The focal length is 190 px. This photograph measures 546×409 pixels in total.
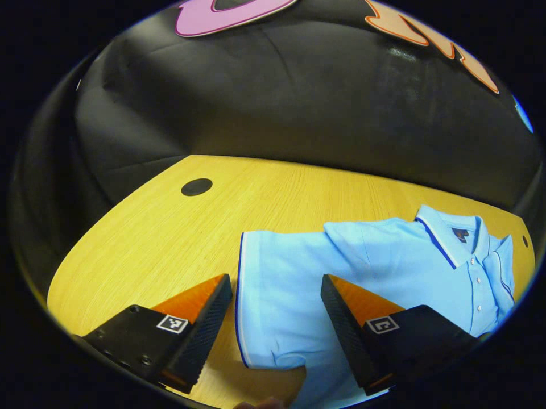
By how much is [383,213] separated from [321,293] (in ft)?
0.468

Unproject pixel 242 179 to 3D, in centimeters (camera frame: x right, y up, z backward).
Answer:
(-4.8, 4.4, -27.4)

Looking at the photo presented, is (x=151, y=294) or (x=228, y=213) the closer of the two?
(x=151, y=294)

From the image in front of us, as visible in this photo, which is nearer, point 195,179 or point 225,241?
point 225,241

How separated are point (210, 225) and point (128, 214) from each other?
146 millimetres

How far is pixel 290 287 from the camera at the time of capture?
0.135 meters

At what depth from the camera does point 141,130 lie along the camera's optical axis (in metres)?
0.311

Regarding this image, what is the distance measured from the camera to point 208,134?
0.320m

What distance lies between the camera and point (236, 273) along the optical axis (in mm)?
142

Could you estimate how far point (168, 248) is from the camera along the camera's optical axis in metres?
0.160

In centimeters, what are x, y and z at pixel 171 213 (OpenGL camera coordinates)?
(-13.0, -1.2, -20.8)

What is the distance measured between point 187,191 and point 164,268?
144 millimetres

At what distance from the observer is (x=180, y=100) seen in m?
0.265

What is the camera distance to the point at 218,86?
0.236 metres

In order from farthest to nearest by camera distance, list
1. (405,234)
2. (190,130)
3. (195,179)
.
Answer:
(190,130) > (195,179) > (405,234)

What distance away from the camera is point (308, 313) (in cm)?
11.5

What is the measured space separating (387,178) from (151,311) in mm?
371

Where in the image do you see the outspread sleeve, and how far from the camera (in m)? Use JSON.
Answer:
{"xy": [278, 267], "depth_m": 0.150}
